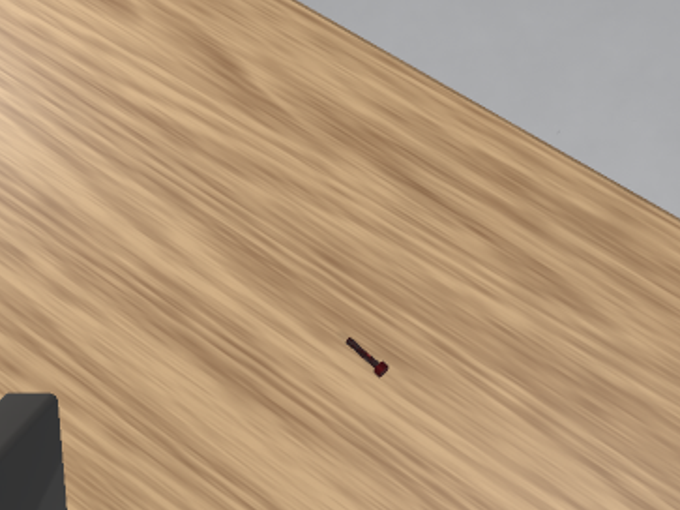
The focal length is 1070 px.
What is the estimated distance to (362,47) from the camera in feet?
1.432

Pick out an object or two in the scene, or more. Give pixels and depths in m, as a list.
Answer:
- bolt (368, 359): 0.396 m

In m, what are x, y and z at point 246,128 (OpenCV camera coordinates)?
(-0.038, -0.051, 0.438)

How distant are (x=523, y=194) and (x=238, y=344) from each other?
0.404 feet

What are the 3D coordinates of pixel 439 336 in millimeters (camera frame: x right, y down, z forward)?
(37, 30, 396)

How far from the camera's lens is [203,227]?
16.94 inches

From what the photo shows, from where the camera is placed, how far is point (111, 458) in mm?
412

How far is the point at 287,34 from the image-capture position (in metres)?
0.446

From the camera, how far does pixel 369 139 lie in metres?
0.425

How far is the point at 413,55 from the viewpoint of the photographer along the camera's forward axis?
1.233 meters

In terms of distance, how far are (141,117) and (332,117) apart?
81 mm

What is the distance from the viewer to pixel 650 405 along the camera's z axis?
0.371 metres

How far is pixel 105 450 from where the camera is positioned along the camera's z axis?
414 mm
